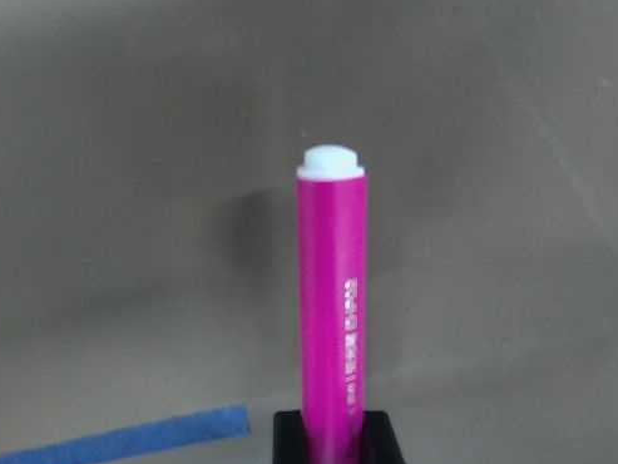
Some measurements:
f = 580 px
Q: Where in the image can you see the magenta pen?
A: 332,312
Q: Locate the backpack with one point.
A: I don't see any backpack in this image.
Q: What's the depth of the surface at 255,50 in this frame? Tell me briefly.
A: The distance from the camera to the surface at 255,50 is 14.7cm.
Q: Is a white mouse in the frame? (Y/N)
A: N.
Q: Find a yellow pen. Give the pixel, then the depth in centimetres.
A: No yellow pen in view, so I can't say.
